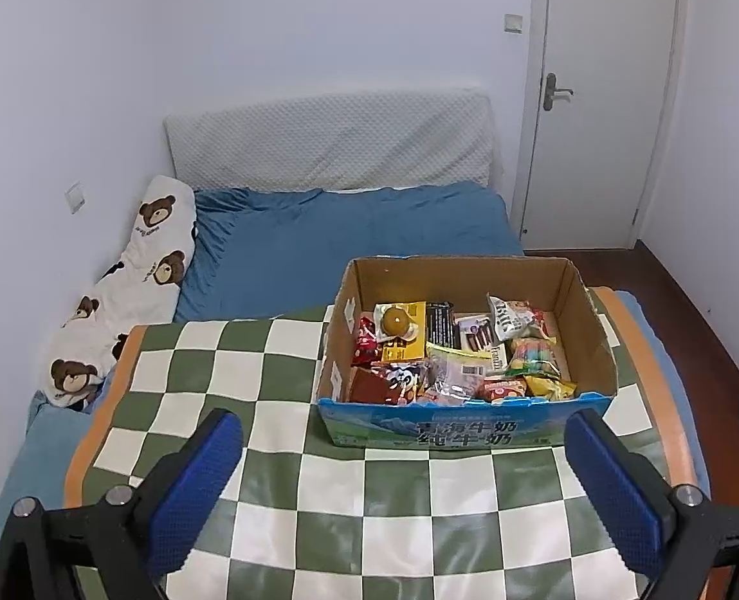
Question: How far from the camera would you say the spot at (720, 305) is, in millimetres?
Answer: 1360 millimetres

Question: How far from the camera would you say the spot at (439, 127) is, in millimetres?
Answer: 1590 millimetres

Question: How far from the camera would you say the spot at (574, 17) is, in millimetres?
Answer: 1253 millimetres

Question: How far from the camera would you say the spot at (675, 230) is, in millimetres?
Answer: 1663 millimetres

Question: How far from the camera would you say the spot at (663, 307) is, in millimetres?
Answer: 1673 millimetres

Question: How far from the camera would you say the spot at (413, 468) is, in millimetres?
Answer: 444 millimetres

